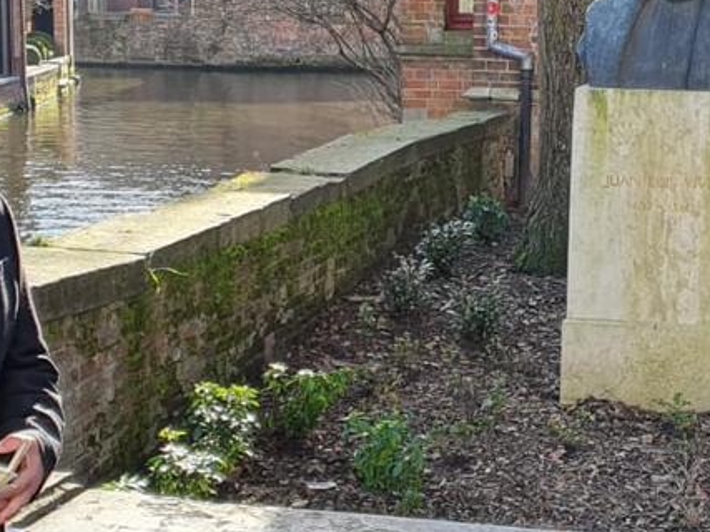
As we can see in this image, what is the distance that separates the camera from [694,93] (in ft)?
22.1

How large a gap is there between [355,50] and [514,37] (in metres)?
9.98

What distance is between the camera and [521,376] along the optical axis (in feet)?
24.6

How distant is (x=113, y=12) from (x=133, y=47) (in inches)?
95.8

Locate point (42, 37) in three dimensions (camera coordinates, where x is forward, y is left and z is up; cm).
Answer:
(4315, 785, 573)

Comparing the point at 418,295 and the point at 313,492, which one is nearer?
the point at 313,492

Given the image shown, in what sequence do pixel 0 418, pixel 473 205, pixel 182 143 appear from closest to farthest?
1. pixel 0 418
2. pixel 473 205
3. pixel 182 143

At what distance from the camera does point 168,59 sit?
52678 mm

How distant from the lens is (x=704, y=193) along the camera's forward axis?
6.79m

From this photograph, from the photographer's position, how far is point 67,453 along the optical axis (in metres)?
5.47

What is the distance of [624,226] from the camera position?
22.7 feet

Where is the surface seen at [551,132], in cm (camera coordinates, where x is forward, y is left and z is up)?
(946, -112, 76)

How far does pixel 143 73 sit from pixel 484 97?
3706 cm

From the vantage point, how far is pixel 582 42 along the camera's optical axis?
23.7 ft

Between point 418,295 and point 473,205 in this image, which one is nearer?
point 418,295

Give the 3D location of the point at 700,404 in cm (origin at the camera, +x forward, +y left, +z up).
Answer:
(693, -146, -58)

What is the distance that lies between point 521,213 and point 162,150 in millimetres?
15589

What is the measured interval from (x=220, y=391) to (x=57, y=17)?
39265mm

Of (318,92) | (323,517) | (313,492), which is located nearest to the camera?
(323,517)

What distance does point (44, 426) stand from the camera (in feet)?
10.9

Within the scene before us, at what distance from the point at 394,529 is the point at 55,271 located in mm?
1653

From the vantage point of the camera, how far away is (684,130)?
22.2ft

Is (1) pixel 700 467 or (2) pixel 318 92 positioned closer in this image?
(1) pixel 700 467
